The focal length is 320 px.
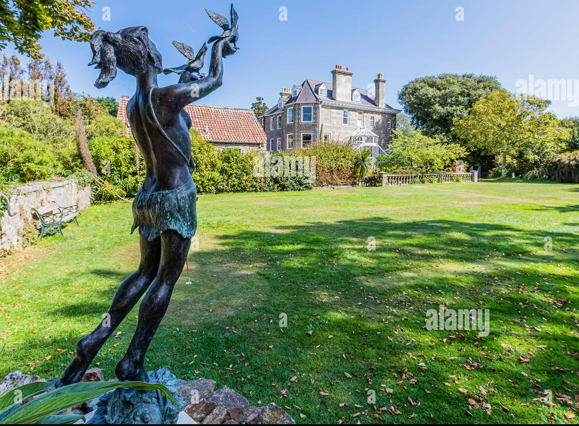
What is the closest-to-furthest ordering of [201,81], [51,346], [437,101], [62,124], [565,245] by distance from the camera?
[201,81] < [51,346] < [565,245] < [62,124] < [437,101]

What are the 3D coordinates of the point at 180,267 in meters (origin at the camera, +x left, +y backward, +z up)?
(0.87, -2.57, -0.43)

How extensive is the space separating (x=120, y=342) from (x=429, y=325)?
401 cm

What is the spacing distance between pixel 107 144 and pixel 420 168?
24797 millimetres

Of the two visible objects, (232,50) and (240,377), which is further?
(240,377)

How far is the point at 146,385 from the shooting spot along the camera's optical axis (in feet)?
4.89

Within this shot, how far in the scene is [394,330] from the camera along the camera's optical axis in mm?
4299

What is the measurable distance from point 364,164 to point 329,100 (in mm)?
14881

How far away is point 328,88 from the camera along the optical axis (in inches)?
1526

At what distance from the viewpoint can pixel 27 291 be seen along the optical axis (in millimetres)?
5426

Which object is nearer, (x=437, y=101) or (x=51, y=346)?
(x=51, y=346)

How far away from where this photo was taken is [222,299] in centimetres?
530

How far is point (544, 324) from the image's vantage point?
434cm

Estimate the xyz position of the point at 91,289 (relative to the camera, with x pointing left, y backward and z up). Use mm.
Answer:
(3381, -5490, -1289)

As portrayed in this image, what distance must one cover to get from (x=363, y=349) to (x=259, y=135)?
2679 centimetres

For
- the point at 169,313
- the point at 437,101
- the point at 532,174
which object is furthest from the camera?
the point at 437,101

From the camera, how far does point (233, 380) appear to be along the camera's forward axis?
3.36 m

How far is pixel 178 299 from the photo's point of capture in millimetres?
5290

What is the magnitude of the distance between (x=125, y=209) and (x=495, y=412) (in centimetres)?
1427

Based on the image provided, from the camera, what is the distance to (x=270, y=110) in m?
42.4

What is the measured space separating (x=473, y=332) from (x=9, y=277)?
7888mm

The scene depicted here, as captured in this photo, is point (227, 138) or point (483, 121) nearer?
point (227, 138)

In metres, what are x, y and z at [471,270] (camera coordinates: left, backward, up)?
(-3.58, -6.45, -1.10)
